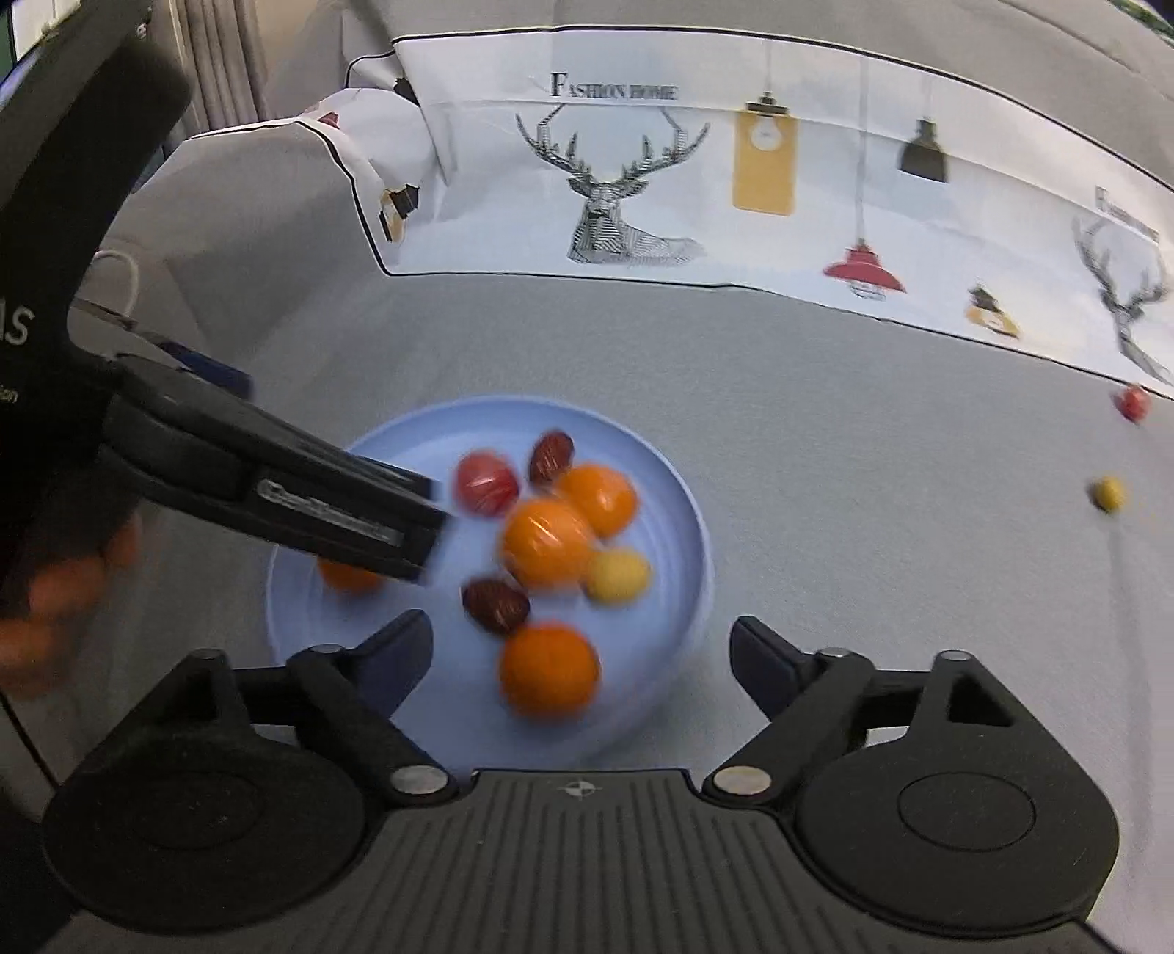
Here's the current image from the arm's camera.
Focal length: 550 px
> Tell me how wide the small yellow-green fruit @ column 617, row 574 is. Use a full sentence.
The span of the small yellow-green fruit @ column 617, row 574 from edge to edge is 27 millimeters.
> Distance from the small yellow-green fruit @ column 617, row 574 to the blue plate @ column 458, row 717? Use a full sentence.
The blue plate @ column 458, row 717 and the small yellow-green fruit @ column 617, row 574 are 86 millimeters apart.
> Let me know the depth of the blue plate. Use a full sentence.
From where the picture was taken, the blue plate is about 198 millimeters away.
